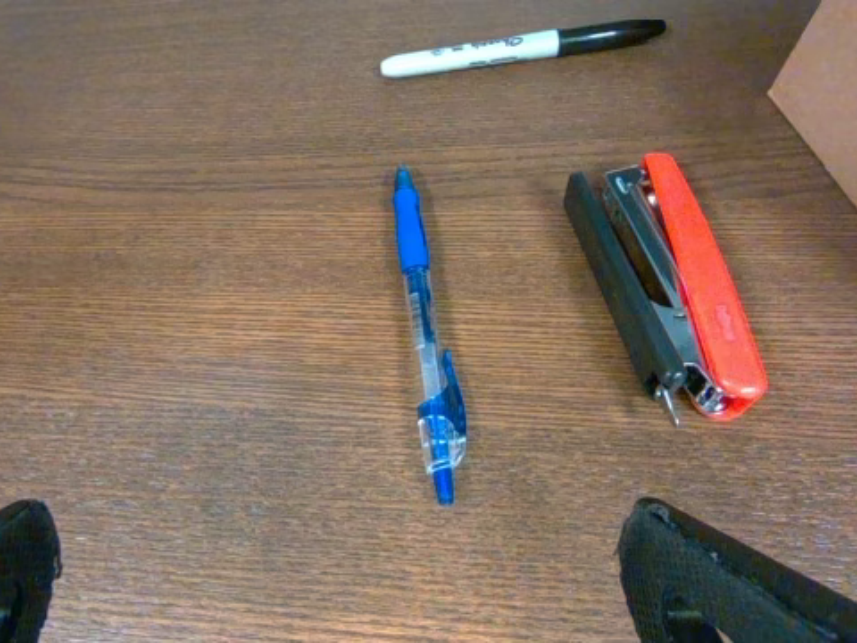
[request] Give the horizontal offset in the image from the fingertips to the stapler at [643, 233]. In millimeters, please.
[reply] Right: 108 mm
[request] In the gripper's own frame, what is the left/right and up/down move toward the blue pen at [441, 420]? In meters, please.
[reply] Right: 0.032 m, then down: 0.042 m
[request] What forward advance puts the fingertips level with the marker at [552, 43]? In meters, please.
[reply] 0.240 m
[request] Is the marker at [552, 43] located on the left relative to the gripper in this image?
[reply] Nope
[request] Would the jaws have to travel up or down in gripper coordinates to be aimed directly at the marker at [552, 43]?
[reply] Up
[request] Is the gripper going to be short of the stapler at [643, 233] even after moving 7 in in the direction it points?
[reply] Nope
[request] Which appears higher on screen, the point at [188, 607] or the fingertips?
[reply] The fingertips
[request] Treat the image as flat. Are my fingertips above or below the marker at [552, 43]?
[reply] Below
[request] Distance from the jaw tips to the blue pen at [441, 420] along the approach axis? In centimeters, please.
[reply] 8.8 cm
